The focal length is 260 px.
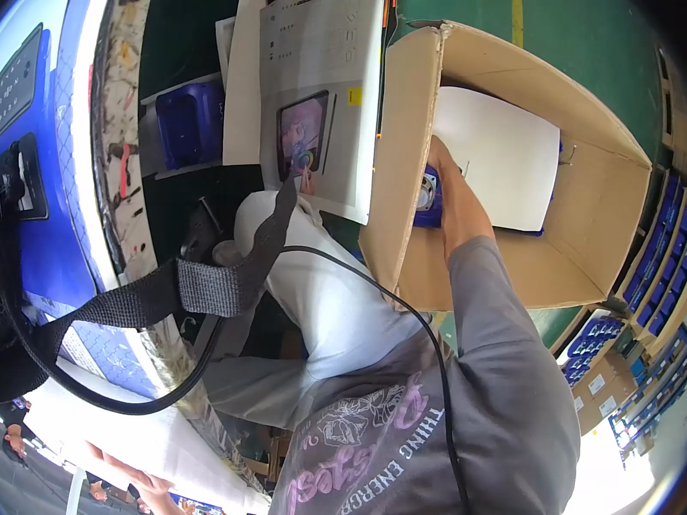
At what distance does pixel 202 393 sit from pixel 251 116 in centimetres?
67.1

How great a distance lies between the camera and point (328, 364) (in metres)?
0.427

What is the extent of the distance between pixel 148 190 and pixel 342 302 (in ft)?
2.600

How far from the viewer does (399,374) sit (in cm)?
39.8

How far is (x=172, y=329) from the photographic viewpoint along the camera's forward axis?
0.100m

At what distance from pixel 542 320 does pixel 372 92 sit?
158.4 centimetres

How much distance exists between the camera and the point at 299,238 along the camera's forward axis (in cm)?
33.5

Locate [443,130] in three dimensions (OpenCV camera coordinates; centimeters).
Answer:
(25.0, -31.0, 55.7)

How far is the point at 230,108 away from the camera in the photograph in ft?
1.848

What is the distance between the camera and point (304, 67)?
1.455 ft

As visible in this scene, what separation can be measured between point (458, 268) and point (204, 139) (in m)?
0.618

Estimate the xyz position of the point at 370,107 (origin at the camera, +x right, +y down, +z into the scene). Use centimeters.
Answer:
(5.1, -25.7, 39.8)

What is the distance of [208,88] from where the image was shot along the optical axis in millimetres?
488

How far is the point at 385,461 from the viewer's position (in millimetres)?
212

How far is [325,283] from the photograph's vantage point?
1.159 feet

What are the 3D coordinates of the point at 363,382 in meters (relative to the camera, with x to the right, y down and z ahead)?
(0.036, 0.214, 0.416)

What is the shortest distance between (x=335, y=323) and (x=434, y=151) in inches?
15.82

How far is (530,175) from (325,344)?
754 millimetres
